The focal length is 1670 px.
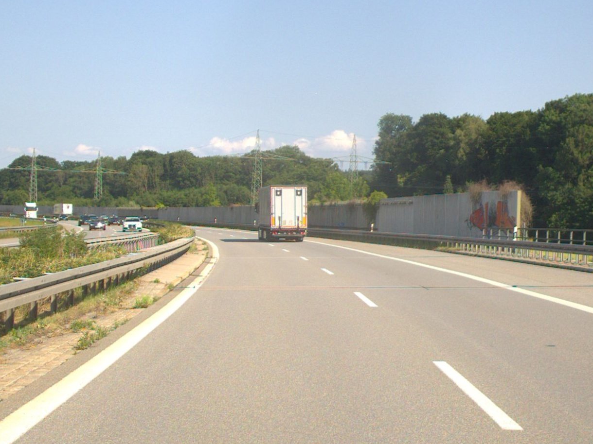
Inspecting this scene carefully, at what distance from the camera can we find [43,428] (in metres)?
12.3

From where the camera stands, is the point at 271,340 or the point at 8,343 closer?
the point at 8,343

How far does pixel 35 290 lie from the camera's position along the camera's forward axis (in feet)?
65.6

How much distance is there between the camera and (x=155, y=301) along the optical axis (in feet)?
98.3

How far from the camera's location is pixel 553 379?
1612 cm

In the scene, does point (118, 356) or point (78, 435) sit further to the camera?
point (118, 356)

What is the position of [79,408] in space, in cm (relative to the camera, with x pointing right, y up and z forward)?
(-177, -151, 1358)

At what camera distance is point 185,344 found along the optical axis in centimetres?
2054

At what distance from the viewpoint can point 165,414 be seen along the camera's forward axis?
13.1 metres

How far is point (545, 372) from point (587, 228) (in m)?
44.0

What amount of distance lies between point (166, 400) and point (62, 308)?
11607 mm

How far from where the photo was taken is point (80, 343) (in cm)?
2062

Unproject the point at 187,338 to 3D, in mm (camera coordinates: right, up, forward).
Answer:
(-1412, -1499, 21605)

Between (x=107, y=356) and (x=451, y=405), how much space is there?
5.85 metres

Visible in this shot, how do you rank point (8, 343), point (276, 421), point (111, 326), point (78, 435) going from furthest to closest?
1. point (111, 326)
2. point (8, 343)
3. point (276, 421)
4. point (78, 435)

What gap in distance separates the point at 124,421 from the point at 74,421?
403mm

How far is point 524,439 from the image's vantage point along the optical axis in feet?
38.2

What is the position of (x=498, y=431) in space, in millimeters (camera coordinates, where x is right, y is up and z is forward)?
(1468, -1512, 12069)

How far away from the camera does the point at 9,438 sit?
38.3ft

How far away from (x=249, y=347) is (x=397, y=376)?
382 centimetres

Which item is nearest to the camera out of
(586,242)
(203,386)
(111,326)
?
(203,386)

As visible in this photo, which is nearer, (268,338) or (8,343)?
(8,343)

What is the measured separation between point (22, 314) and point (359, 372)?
20.1 ft
